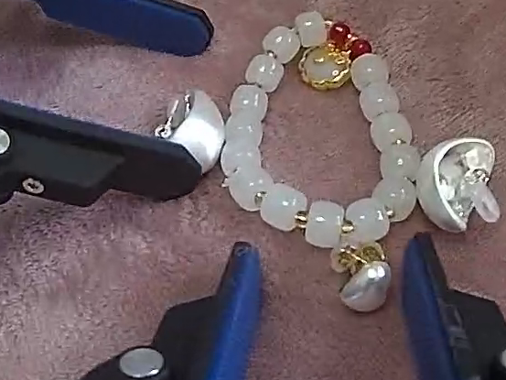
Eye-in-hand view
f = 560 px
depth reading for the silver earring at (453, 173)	13 cm
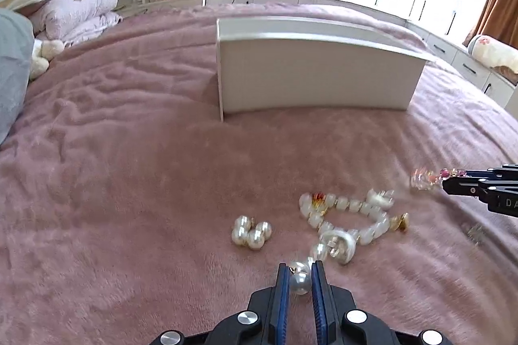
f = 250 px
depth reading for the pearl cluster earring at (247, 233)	16 cm
